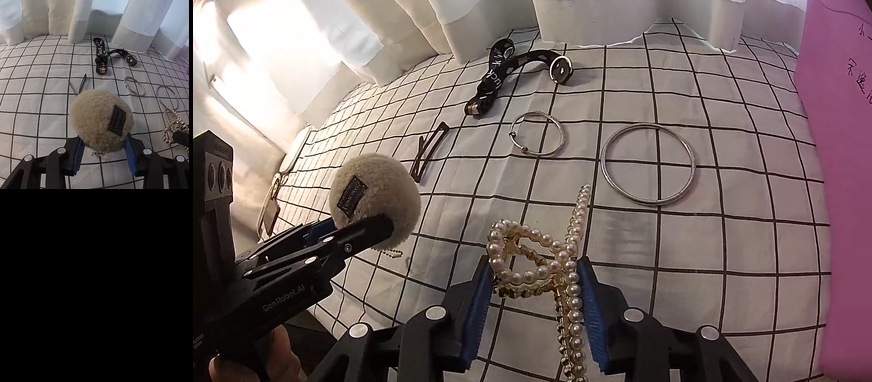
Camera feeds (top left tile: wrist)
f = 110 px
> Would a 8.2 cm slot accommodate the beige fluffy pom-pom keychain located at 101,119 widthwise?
yes
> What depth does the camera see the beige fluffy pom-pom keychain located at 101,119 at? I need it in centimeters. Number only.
8.9
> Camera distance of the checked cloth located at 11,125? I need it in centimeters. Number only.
13.7
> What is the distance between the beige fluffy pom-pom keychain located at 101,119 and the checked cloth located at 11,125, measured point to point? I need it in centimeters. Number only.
16.0
